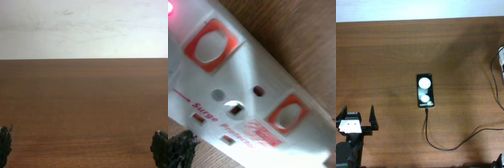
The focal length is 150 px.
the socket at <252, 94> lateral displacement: left 0.008 m
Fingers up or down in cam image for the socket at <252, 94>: up
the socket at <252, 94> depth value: 0.079 m
